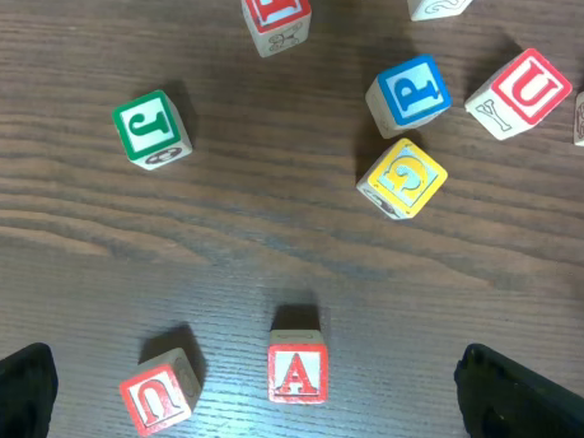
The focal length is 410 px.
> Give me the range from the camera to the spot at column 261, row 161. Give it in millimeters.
241
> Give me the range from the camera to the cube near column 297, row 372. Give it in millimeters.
208
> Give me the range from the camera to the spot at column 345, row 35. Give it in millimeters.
245
